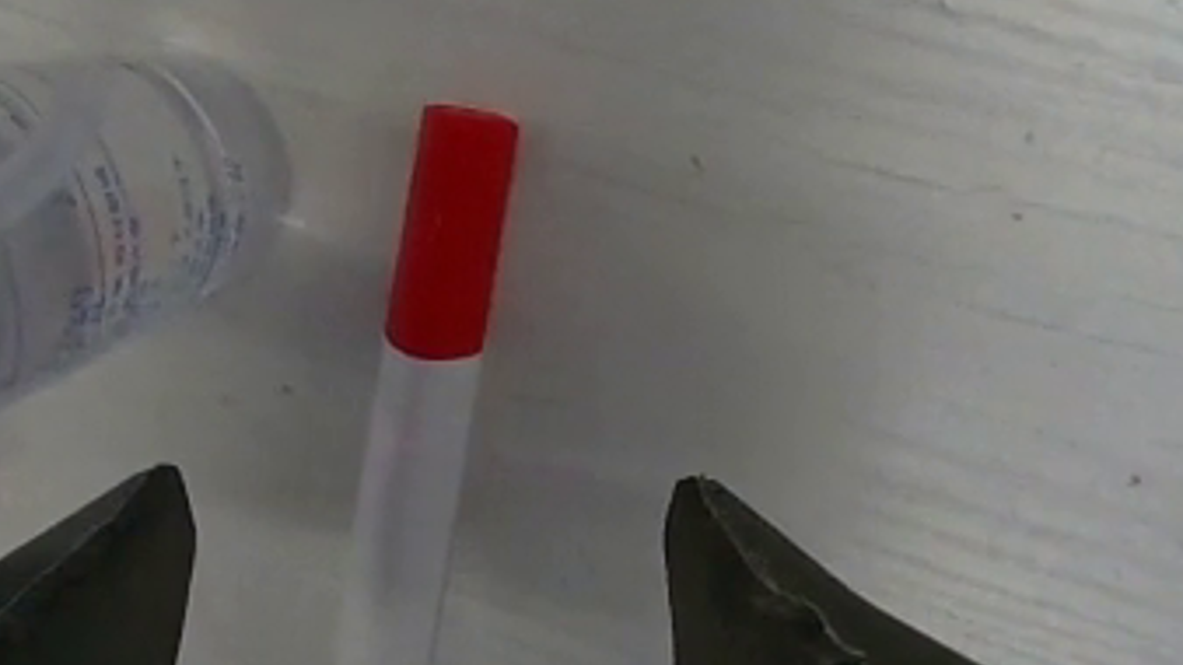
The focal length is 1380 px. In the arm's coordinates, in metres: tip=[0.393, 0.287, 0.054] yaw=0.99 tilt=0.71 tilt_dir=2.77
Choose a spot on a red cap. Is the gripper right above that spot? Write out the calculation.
Red cap: pixel (456, 236)
Where the gripper would land: (480, 438)
Gap right in the image: about -0.002 m
Gap up in the image: about 0.027 m
Image right, in the arm's axes = (cos(yaw), sin(yaw)) = (cos(0.99), sin(0.99)) = (0.549, 0.836)
Image up, in the arm's axes = (-sin(yaw), cos(yaw)) = (-0.836, 0.549)
Move = gap right * image right + gap up * image up = -0.002 * (0.549, 0.836) + 0.027 * (-0.836, 0.549) = (-0.024, 0.013) m
New position = tip + move = (0.393, 0.287) + (-0.024, 0.013) = (0.369, 0.300) m
Distance to move = sqrt((-0.024)^2 + 0.013^2) = 0.027 m
Lined up (within 0.02 m)? 0.027 >= 0.02, so no
